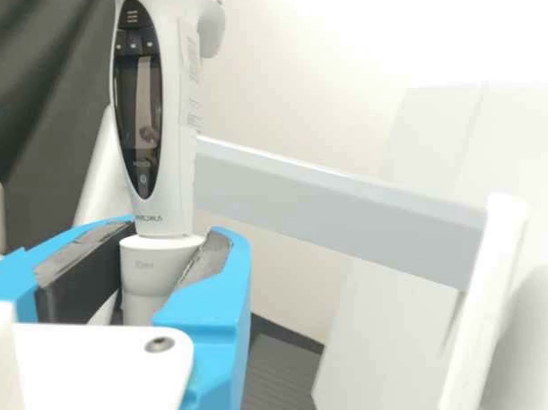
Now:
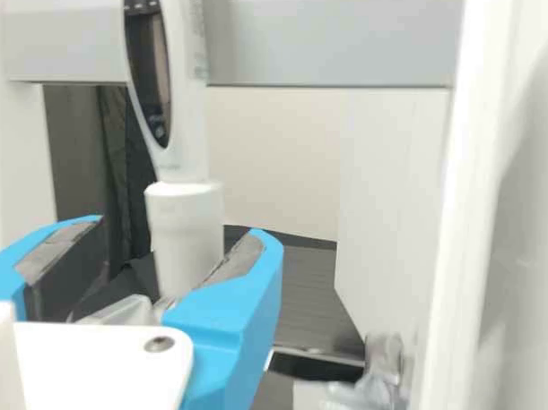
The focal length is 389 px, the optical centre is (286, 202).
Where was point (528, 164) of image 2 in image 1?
[507, 351]
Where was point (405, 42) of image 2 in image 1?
[436, 253]
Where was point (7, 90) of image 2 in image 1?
[119, 193]
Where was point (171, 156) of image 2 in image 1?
moved
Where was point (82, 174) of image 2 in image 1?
hidden
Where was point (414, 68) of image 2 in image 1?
[439, 272]
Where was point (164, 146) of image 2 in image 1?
moved
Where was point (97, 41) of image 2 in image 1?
[208, 183]
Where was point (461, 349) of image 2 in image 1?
out of view
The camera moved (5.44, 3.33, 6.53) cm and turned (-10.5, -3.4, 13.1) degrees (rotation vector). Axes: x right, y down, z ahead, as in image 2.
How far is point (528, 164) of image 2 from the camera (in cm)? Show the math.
Match in image 1: (507, 351)
Lens distortion: small
With the camera's turn undone = (507, 351) rotated by (10.5, 3.4, -13.1) degrees = (549, 223)
Parallax in y = 223 - 164 = 59 px
Pixels from centre = 223 - 202 = 21 px
Depth = (focal length × move down - pixels from centre × move ahead) / parallax = (389 × 3.33 - 21 × 6.53) / 59 = (1295.37 - 137.13) / 59 = 1158.24 / 59 = 19.6 cm
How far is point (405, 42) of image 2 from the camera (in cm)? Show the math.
Match in image 1: (436, 253)
Lens distortion: small
With the camera's turn undone = (436, 253) rotated by (10.5, 3.4, -13.1) degrees = (463, 143)
Parallax in y = 143 - 42 = 101 px
Pixels from centre = 143 - 202 = -59 px
Depth = (focal length × move down - pixels from centre × move ahead) / parallax = (389 × 3.33 - (-59) × 6.53) / 101 = (1295.37 - (-385.27)) / 101 = 1680.64 / 101 = 16.6 cm
